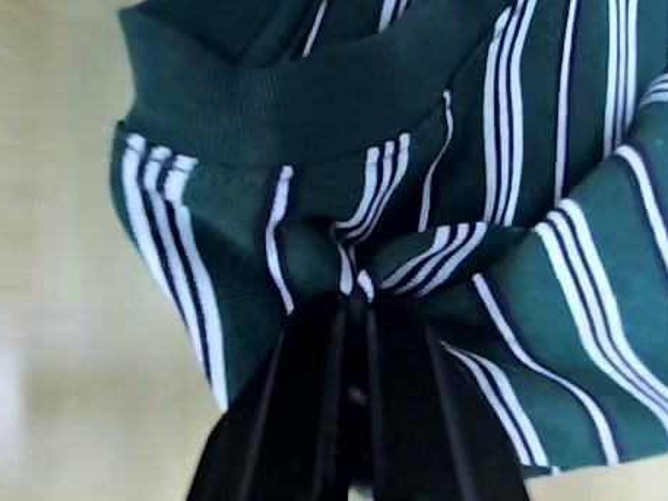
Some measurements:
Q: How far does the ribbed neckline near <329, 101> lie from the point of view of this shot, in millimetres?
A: 101 millimetres
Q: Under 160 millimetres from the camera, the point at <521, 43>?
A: Yes
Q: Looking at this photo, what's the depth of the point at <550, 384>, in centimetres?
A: 11.1 centimetres
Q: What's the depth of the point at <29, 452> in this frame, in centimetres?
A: 10.6 centimetres
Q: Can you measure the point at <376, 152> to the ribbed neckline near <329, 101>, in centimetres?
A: 1.6 centimetres
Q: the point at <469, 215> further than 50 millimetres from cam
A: Yes
